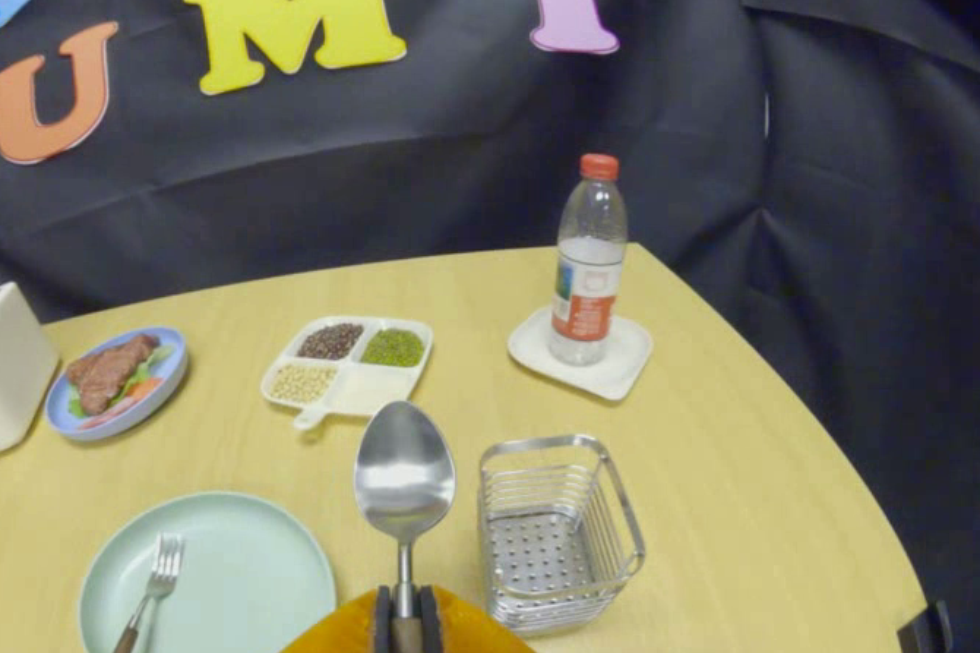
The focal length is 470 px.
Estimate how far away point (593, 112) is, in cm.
68.7
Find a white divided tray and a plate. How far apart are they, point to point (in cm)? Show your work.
White divided tray: pixel (348, 363), depth ≈ 46.8 cm
Plate: pixel (250, 568), depth ≈ 29.8 cm
Difference in the image plane ≈ 18.3 cm
Depth difference = 46.8 - 29.8 = 17.0 cm
Straight-line distance = √(difference in the image plane² + depth difference²) = √(18.3² + 17.0²) = 25.0 cm
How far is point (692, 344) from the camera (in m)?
0.477
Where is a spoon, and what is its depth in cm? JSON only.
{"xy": [402, 483], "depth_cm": 16.8}
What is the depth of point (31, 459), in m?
0.402
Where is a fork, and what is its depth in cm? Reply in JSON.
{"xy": [136, 628], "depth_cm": 23.5}
